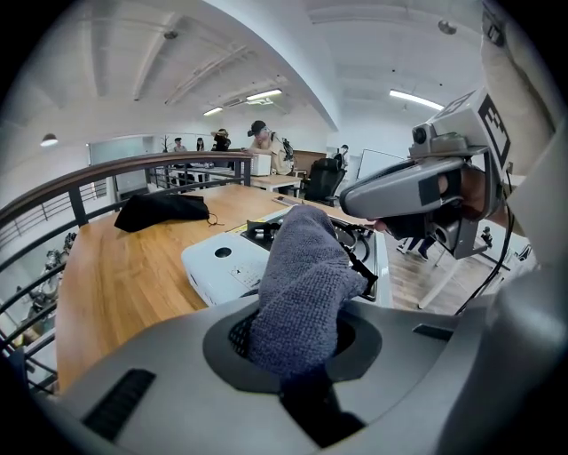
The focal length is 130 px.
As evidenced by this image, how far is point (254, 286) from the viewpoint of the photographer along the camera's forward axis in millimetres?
128

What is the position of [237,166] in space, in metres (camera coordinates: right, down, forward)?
(-0.462, -0.598, 1.225)

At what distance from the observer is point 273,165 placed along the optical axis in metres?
1.852

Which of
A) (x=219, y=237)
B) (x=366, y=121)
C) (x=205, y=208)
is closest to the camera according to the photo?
(x=219, y=237)

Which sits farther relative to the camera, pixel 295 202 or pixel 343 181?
pixel 343 181

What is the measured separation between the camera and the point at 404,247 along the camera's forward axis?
1.647 meters

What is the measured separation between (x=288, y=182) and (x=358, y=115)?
3.497 meters

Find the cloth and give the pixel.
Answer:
[302,283]

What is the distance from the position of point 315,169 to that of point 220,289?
197.4 cm

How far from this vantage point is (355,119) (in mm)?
2902

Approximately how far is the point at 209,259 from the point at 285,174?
2045 millimetres

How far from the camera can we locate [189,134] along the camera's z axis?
4.169 metres

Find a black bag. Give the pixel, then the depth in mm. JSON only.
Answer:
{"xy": [164, 210], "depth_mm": 341}

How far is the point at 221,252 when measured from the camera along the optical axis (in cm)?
16.8

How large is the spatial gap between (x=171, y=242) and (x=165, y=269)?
4.05 inches

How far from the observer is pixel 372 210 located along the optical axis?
0.095 metres

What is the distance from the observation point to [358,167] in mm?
3393

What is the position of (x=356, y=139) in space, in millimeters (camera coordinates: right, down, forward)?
(2044, -2483, 3120)

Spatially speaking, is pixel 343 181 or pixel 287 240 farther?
pixel 343 181
